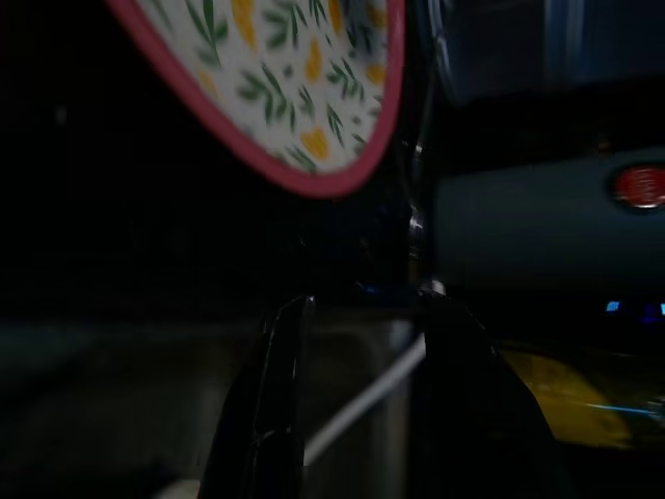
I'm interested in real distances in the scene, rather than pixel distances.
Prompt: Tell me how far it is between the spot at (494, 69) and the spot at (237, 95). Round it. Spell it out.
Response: Thirty-two centimetres

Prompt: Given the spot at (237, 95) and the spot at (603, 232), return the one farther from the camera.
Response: The spot at (603, 232)

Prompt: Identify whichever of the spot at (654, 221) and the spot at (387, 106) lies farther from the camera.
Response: The spot at (654, 221)

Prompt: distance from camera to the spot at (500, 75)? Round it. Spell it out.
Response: Thirty-eight centimetres

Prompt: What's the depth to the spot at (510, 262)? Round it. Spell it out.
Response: Thirty-six centimetres

